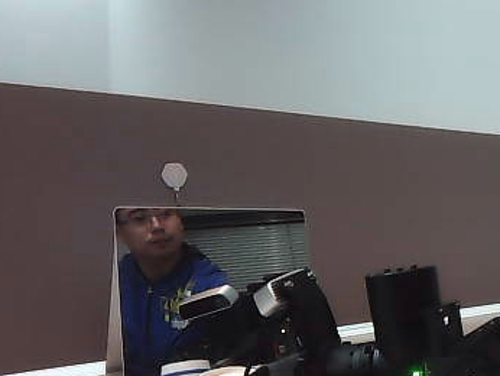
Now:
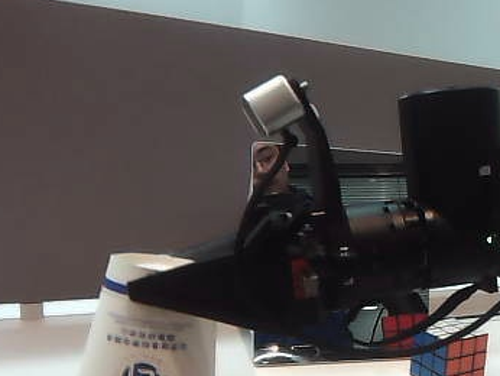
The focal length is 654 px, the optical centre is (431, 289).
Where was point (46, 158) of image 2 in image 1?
out of view
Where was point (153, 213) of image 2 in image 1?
[7, 285]
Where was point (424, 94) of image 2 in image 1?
moved
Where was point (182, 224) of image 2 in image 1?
[41, 295]
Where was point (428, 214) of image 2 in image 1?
moved
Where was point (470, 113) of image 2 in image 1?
moved
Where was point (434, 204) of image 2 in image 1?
moved
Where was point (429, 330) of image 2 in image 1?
out of view
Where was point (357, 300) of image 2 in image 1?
moved
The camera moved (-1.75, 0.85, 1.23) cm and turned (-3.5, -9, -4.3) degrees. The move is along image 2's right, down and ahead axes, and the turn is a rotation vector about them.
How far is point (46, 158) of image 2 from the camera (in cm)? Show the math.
In image 1: out of view, so can't triangulate
Depth by eye ≈ 69.9 cm
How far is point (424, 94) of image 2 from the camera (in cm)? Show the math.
In image 1: it moved, so can't triangulate
Depth by eye ≈ 35.7 cm
